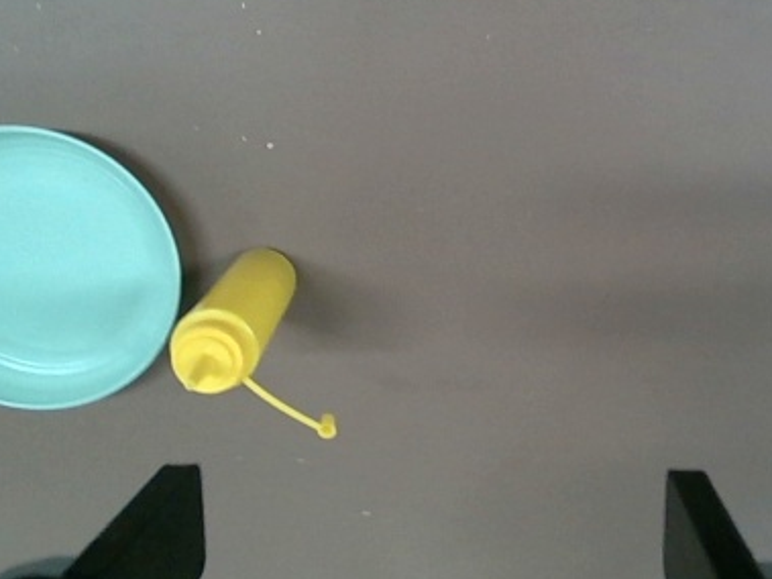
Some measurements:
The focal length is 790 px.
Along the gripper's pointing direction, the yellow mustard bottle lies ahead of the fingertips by 0.255 m.
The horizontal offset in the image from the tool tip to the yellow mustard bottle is 0.134 m left.
